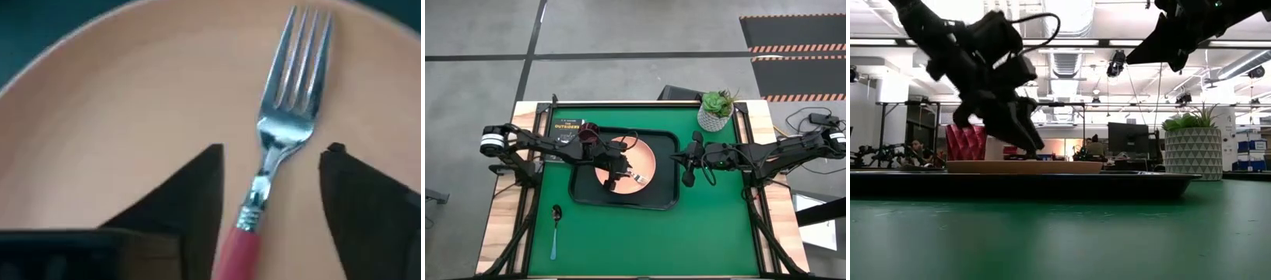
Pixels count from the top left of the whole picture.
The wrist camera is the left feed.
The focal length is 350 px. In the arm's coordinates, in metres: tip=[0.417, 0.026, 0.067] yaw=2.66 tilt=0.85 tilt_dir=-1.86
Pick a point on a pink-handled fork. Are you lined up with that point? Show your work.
Pink-handled fork: pixel (291, 85)
Spot straight below the gripper: (292, 200)
Offset right in the picture ≈ 0.005 m
Offset up in the picture ≈ 0.052 m
Picture right, in the arm's axes = (cos(yaw), sin(yaw)) = (cos(2.66), sin(2.66)) = (-0.886, 0.463)
Picture up, in the arm's axes = (-sin(yaw), cos(yaw)) = (-0.463, -0.886)
Move = offset right × picture right + offset up × picture up = 0.005 × (-0.886, 0.463) + 0.052 × (-0.463, -0.886) = (-0.029, -0.044) m
Goal = tip + move = (0.417, 0.026) + (-0.029, -0.044) = (0.388, -0.018) m
Distance to move = √((-0.029)² + (-0.044)²) = 0.053 m
Lined up (within 0.02 m)? 0.053 ≥ 0.02, so no
